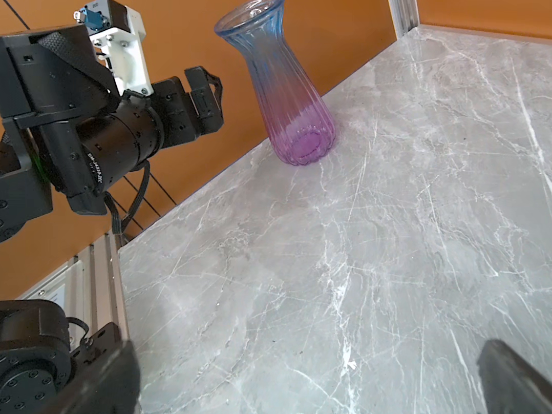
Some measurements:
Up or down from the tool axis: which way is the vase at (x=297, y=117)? down
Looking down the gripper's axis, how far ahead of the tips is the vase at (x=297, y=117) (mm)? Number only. 417
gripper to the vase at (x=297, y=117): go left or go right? left
